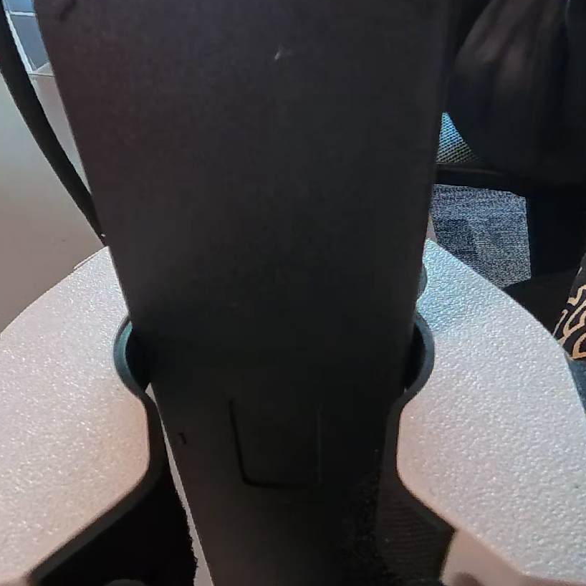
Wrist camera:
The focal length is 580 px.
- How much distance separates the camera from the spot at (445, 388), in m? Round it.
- I'd estimate 0.09 meters.
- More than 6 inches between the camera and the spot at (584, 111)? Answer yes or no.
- yes
